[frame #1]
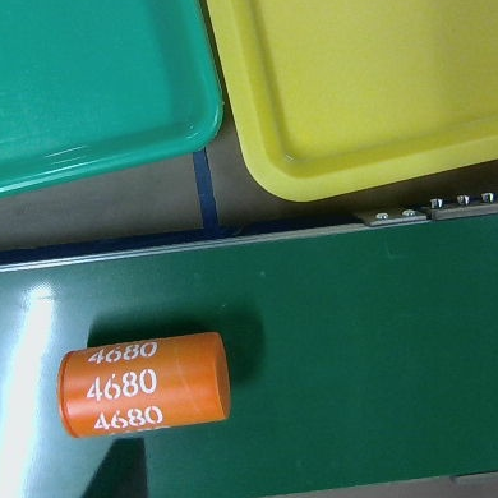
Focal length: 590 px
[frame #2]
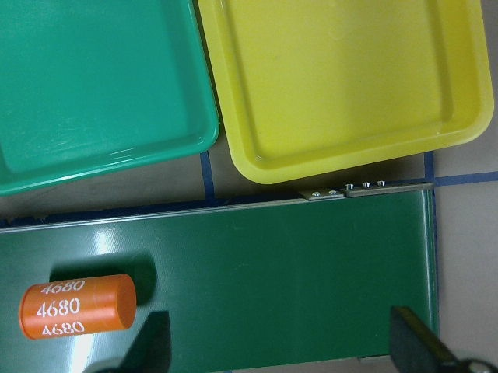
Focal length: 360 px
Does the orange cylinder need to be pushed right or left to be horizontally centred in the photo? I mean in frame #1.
Right.

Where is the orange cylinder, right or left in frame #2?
Left.

